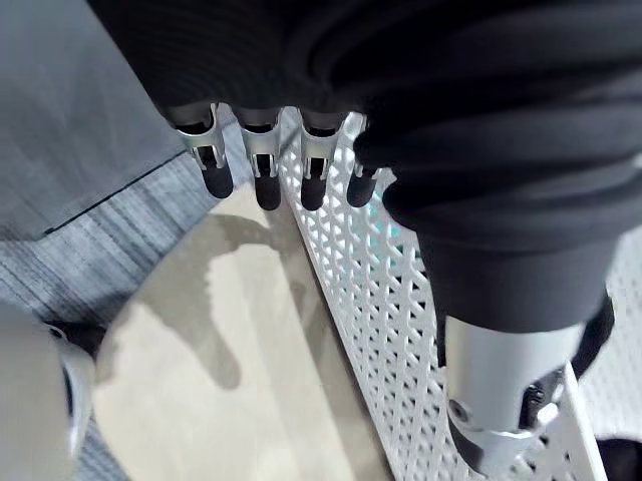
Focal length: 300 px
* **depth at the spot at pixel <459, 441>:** 9.2 cm
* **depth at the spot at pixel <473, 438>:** 8.6 cm
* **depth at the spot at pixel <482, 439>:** 8.5 cm
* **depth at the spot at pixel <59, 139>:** 32.9 cm
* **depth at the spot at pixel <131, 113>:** 38.0 cm
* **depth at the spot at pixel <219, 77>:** 6.9 cm
